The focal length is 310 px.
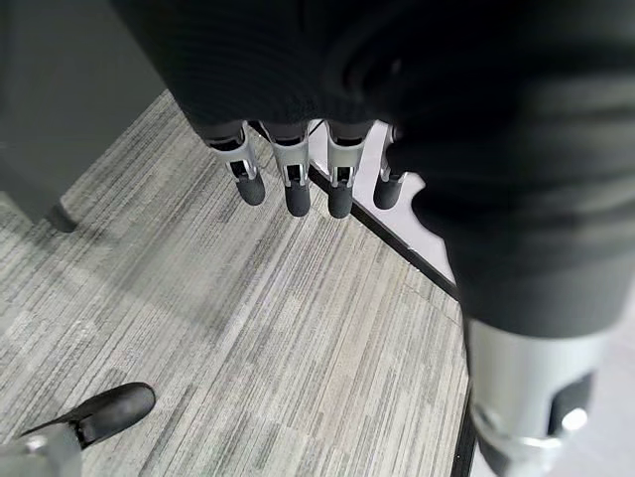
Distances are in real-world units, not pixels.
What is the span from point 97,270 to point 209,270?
17.8 cm

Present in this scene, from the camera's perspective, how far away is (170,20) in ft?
0.20

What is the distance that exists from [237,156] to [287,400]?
2.039 ft

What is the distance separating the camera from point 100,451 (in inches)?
18.38

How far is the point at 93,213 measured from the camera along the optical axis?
0.52 meters

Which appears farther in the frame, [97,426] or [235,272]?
[235,272]

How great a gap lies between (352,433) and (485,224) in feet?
2.58

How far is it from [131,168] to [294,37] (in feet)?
2.07

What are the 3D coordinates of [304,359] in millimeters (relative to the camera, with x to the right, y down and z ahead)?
(-49, 224, 691)

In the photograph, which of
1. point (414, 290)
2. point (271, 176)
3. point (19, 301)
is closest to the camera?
point (19, 301)

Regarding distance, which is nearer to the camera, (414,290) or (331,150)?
(331,150)

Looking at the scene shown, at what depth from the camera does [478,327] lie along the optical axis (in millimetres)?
75

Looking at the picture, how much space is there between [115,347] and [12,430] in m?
0.15

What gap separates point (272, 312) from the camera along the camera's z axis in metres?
0.67

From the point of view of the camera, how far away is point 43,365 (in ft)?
1.47

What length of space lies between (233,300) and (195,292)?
74mm

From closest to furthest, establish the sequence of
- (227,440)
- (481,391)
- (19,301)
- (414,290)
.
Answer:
1. (481,391)
2. (19,301)
3. (227,440)
4. (414,290)

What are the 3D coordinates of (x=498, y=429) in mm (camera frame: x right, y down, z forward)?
(48, 48, 87)

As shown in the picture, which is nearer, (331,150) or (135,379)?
(331,150)

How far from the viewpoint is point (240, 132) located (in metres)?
0.12

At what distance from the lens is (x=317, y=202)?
0.81 m

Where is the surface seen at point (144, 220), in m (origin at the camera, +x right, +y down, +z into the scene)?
(-0.331, -0.070, 0.564)

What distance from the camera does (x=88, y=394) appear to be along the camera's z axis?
471 millimetres
